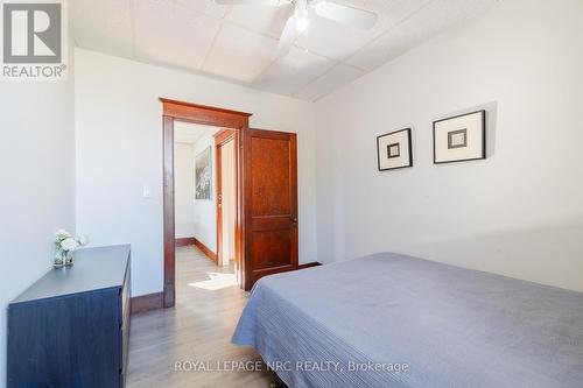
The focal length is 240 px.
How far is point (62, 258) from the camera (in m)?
1.711
